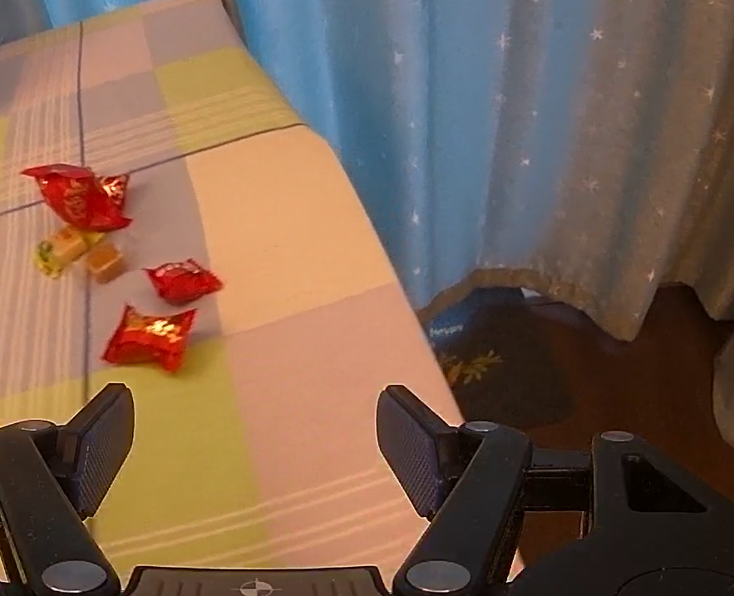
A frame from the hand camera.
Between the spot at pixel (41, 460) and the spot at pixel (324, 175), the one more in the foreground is the spot at pixel (41, 460).
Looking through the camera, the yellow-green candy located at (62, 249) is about 35.6 cm away.
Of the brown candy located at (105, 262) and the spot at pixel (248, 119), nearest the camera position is the brown candy located at (105, 262).
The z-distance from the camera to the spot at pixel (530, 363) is 124.0 cm.
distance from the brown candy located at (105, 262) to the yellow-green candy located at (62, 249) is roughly 3.8 cm
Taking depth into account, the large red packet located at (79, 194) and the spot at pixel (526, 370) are 103.9 cm apart.
